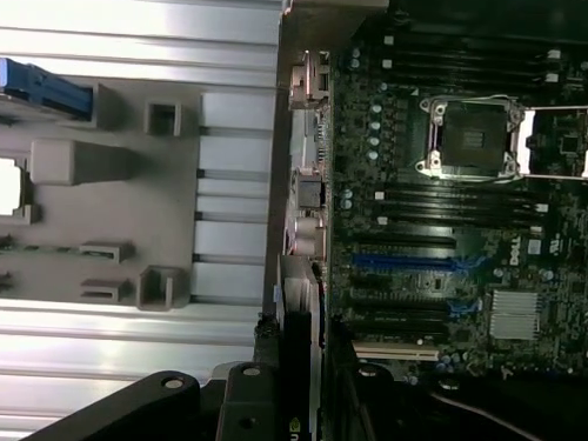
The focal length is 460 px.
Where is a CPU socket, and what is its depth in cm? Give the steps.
Location: (473, 133)
Endpoints: (429, 134), (518, 140)
Size in pixels = sqrt((518 - 429)^2 + (140 - 134)^2) = 89 px
Actual size ≈ 8.0 cm
Distance = focal length * actual size / size in pixels = 460 * 8.0 / 89 = 41.3 cm
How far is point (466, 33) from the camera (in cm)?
40.6
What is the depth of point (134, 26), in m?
0.423
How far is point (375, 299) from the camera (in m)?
0.425
